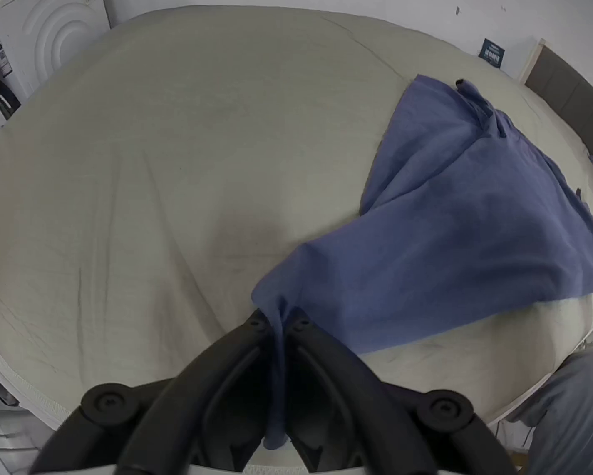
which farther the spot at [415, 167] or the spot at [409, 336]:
the spot at [415, 167]
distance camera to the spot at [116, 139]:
7.7 in
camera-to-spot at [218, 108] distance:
8.9 in
